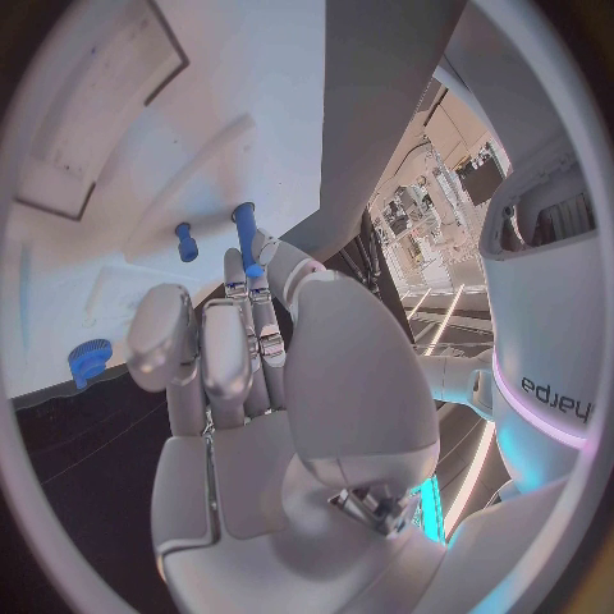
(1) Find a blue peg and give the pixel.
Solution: column 246, row 230
